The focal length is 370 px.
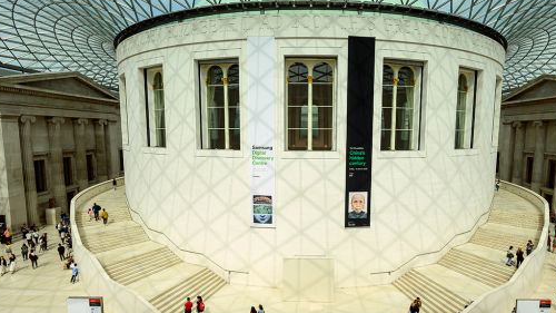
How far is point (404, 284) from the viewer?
18534mm

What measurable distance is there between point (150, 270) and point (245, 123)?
30.0 ft

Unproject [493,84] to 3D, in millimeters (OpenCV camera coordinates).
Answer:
(13590, -4529, 22428)

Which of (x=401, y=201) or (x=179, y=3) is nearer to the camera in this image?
(x=401, y=201)

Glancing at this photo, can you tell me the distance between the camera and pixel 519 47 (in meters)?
35.4

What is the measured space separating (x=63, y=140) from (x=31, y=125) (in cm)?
437

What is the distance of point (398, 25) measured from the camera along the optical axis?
731 inches

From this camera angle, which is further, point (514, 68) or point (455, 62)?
point (514, 68)

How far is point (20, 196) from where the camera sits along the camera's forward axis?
3107cm

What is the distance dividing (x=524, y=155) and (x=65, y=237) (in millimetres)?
43610

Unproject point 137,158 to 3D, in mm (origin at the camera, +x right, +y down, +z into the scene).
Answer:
(-8704, 200, 24239)

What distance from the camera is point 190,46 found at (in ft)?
66.5

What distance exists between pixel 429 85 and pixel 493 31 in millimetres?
6440

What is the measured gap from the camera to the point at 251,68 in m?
18.8

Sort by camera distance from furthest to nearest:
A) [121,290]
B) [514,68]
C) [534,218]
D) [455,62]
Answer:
[514,68] → [534,218] → [455,62] → [121,290]

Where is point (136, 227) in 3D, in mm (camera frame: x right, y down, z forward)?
(-9030, 4658, 24714)

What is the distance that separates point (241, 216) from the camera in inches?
772

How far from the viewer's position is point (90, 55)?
44250 millimetres

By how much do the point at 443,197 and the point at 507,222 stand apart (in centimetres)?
778

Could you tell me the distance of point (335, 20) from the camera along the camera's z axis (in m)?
18.2

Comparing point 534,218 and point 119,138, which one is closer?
point 534,218

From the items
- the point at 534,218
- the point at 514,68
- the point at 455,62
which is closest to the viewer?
the point at 455,62

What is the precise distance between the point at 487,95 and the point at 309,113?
11.9m
